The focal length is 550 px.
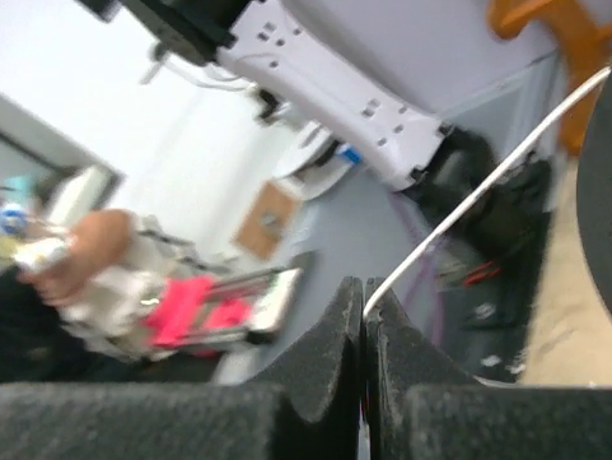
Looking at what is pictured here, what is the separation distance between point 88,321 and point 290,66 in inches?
34.68

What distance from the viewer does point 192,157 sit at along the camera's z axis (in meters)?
2.92

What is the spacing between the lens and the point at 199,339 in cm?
99.2

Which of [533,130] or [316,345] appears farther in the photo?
[533,130]

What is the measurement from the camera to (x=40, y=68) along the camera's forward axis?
2.65 m

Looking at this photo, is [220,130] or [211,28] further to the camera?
[220,130]

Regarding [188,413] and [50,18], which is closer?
[188,413]

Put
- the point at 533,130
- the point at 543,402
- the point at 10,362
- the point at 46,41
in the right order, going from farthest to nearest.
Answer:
the point at 46,41 → the point at 10,362 → the point at 533,130 → the point at 543,402

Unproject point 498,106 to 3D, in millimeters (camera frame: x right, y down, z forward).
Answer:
(257, -165, 715)

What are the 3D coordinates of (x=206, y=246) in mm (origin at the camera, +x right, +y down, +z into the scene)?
(-496, 84, 2894)

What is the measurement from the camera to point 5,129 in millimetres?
2767

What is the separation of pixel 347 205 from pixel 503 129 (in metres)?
0.29

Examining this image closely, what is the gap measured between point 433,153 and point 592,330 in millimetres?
197

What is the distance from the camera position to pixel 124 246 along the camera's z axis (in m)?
1.15

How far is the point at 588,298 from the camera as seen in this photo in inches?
17.43

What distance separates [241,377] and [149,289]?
38.4cm

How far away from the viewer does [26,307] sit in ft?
4.04

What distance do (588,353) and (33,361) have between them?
43.90 inches

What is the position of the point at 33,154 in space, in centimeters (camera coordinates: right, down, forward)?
(-130.5, -36.3, 282.0)

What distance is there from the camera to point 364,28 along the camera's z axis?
795 mm

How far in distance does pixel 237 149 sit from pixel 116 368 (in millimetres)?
1935

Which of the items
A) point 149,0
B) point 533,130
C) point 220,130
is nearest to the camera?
point 149,0

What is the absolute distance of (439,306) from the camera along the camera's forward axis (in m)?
0.58
